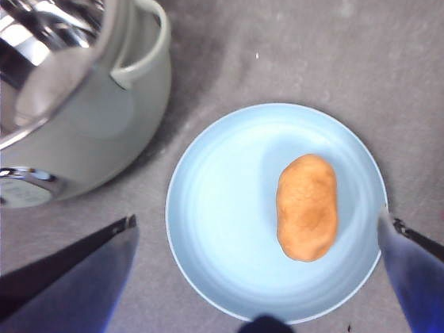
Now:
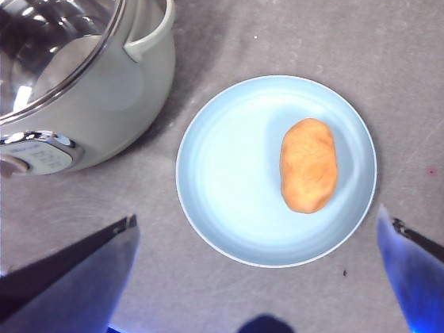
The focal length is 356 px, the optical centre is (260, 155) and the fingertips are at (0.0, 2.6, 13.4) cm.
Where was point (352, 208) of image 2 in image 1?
[358, 258]
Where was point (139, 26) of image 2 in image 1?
[130, 50]
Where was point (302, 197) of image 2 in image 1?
[297, 246]
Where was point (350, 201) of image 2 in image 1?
[355, 250]
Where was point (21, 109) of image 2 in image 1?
out of view
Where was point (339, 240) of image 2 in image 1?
[344, 295]
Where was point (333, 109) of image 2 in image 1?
[338, 143]
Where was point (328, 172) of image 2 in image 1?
[325, 218]
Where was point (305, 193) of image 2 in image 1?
[300, 241]
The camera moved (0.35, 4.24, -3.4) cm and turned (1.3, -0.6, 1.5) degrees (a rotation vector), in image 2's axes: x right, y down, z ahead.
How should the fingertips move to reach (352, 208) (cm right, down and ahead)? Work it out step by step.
Match in image 1: (358, 258)
Lens distortion: small
Without the rotation = (358, 258) rotated by (-1.3, 0.6, -1.5) degrees = (366, 264)
Parallax in y = 264 − 208 = 56 px
Pixels from centre = 264 − 155 = 109 px
Depth = (focal length × move down − pixels from centre × move ahead) / parallax = (356 × 4.24 − 109 × (-3.4)) / 56 = (1509.44 − (-370.6)) / 56 = 1880.04 / 56 = 33.6 cm
Right of the camera = (x − centre x) × depth / focal length = (352 − 260) × 33.6 / 356 = 8.7 cm
Down from the camera = (y − centre y) × depth / focal length = (208 − 155) × 33.6 / 356 = 5.0 cm
Offset = (right, down, depth) − fingertips = (8.7, 5.0, 33.6) − (0.0, 2.6, 13.4) = (8.7, 2.4, 20.2) cm
Between the fingers? no
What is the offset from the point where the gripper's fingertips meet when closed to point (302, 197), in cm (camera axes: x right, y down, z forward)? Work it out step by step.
Match in image 1: (297, 246)
Lens distortion: small
Without the rotation = (297, 246) rotated by (-1.3, 0.6, -1.5) degrees = (304, 254)
Parallax in y = 254 − 197 = 57 px
Pixels from centre = 254 − 155 = 99 px
Depth = (focal length × move down − pixels from centre × move ahead) / parallax = (356 × 4.24 − 99 × (-3.4)) / 57 = (1509.44 − (-336.6)) / 57 = 1846.04 / 57 = 32.4 cm
Right of the camera = (x − centre x) × depth / focal length = (302 − 260) × 32.4 / 356 = 3.8 cm
Down from the camera = (y − centre y) × depth / focal length = (197 − 155) × 32.4 / 356 = 3.8 cm
Offset = (right, down, depth) − fingertips = (3.8, 3.8, 32.4) − (0.0, 2.6, 13.4) = (3.8, 1.2, 19.0) cm
Between the fingers? no
